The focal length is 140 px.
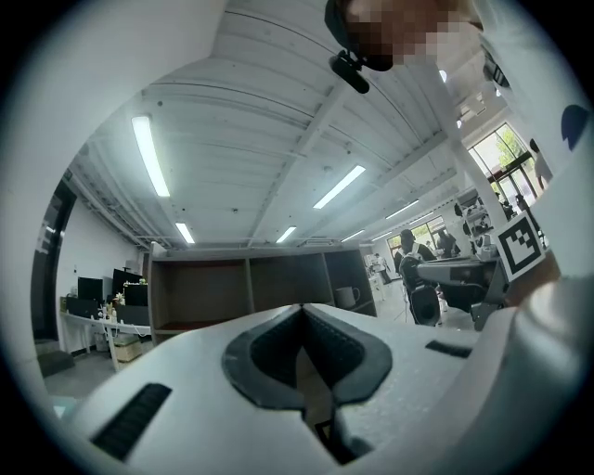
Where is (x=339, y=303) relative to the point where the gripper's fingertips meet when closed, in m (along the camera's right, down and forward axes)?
(0.188, 0.263, 0.494)

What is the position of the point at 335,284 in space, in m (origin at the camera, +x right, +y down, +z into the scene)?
(0.207, 0.262, 0.725)

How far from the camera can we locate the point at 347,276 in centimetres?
76.1

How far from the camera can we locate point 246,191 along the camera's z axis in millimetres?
2469

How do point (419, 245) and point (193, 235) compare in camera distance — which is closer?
point (419, 245)

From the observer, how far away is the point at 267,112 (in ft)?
4.156

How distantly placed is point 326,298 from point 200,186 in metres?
2.563

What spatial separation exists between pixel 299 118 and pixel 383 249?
17.222 ft

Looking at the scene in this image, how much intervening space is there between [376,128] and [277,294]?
2.465 metres

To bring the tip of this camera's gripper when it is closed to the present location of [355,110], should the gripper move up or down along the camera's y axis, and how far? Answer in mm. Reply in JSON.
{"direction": "up", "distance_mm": 1661}

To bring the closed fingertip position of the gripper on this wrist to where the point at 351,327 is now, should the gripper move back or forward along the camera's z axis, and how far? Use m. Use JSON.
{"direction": "back", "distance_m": 0.044}

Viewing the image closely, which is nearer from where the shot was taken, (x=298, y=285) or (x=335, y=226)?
(x=298, y=285)

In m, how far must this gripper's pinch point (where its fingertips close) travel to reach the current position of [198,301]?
0.529

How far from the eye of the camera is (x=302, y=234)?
4932 millimetres

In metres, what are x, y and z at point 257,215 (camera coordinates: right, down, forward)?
(-0.970, -0.504, 3.330)

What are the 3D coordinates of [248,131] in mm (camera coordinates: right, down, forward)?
(-601, -1291, 1431)

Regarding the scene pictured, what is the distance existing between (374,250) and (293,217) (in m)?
3.804

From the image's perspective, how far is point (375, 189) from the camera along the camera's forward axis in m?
2.866

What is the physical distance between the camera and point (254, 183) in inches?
91.32

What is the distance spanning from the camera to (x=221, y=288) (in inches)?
19.20

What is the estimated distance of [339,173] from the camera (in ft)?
8.103

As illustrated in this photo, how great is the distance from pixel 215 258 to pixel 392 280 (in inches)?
230.02

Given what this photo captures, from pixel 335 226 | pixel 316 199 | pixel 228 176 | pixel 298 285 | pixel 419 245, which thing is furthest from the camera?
pixel 335 226

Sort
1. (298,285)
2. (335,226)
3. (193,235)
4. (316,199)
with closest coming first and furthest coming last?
(298,285), (316,199), (193,235), (335,226)

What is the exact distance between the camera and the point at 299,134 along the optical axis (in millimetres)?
1625

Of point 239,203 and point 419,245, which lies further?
point 239,203

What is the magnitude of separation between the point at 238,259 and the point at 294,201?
9.004ft
